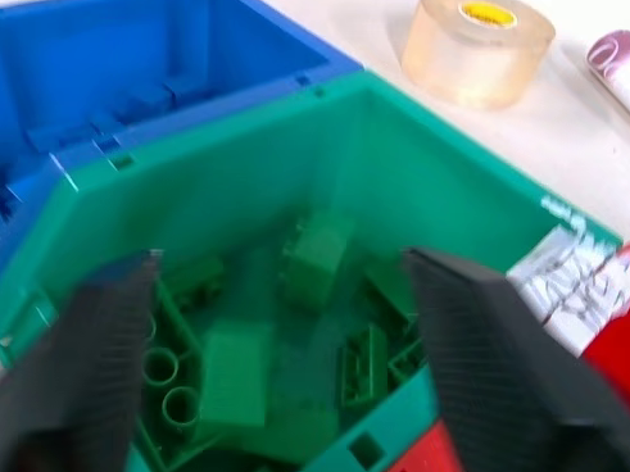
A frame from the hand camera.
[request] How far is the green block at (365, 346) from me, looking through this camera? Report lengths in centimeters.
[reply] Roughly 19.8 cm.
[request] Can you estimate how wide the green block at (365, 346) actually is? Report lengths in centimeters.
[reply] Roughly 1.8 cm.
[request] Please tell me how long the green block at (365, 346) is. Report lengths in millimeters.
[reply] Roughly 32 mm.
